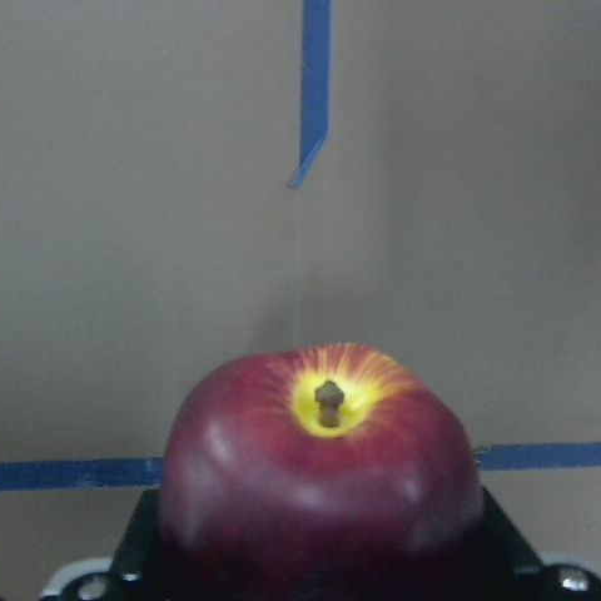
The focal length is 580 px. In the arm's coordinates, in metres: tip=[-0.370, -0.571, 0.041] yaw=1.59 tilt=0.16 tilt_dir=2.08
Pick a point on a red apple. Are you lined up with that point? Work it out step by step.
Red apple: pixel (344, 495)
Going straight down, the gripper lands at: (311, 510)
Gap right in the image ~ 0.006 m
Gap up in the image ~ 0.009 m
Image right, in the arm's axes = (cos(yaw), sin(yaw)) = (cos(1.59), sin(1.59)) = (-0.019, 1.000)
Image up, in the arm's axes = (-sin(yaw), cos(yaw)) = (-1.000, -0.019)
Move = gap right * image right + gap up * image up = 0.006 * (-0.019, 1.000) + 0.009 * (-1.000, -0.019) = (-0.009, 0.006) m
Goal = tip + move = (-0.370, -0.571) + (-0.009, 0.006) = (-0.379, -0.565) m
Length of the move = sqrt((-0.009)**2 + 0.006**2) = 0.011 m
Lined up (within 0.02 m)? 0.011 < 0.02, so yes
